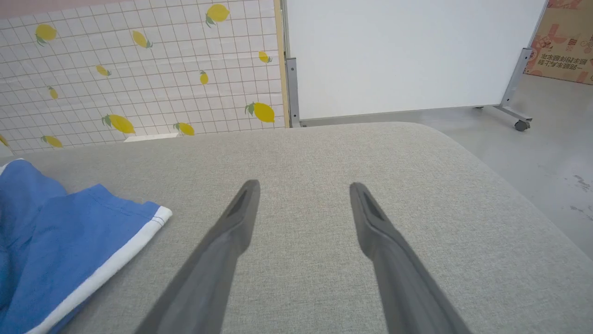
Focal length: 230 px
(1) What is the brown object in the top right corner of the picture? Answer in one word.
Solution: Box
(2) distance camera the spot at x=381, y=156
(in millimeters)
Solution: about 370 millimeters
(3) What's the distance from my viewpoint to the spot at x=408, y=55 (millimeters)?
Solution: about 1029 millimeters
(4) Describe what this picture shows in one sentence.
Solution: Two dark gripper fingers reach over a grey surface with blue and white fabric on the left, with a lemon-patterned backdrop and a white panel on wheels behind it.
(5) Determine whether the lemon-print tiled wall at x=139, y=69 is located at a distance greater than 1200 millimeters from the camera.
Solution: no
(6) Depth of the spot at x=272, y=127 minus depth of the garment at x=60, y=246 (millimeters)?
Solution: about 760 millimeters
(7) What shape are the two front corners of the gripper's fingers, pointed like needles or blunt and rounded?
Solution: The fingertips are blunt and rounded.
